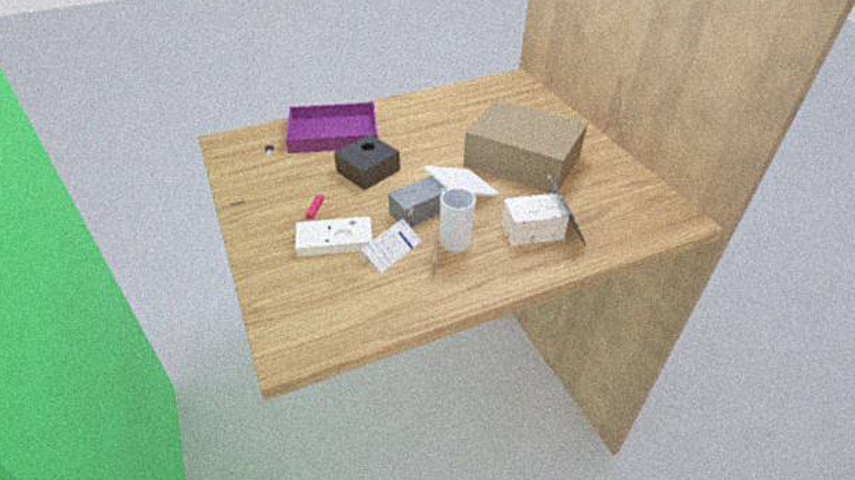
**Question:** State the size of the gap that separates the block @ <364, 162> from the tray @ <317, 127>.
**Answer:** 2 cm.

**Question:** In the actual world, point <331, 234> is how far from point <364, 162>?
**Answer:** 20 cm.

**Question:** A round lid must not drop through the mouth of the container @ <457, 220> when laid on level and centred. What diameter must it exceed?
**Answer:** 6 cm.

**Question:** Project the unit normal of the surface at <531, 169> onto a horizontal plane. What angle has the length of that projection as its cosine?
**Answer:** 0 deg.

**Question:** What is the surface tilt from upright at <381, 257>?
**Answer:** 58 deg.

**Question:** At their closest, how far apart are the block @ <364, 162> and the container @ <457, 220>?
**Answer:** 21 cm.

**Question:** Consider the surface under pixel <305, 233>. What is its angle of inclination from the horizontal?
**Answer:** 0 deg.

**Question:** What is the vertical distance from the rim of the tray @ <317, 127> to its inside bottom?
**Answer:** 3 cm.

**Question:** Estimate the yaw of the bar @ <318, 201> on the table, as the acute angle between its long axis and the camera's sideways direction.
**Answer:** 77 deg.

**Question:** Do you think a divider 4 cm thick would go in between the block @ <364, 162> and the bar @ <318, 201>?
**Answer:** Yes.

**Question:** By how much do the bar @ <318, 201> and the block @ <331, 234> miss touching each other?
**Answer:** 3 cm.

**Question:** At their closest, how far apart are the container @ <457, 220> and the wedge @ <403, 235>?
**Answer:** 4 cm.

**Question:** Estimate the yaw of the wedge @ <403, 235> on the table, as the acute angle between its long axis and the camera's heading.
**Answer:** 40 deg.

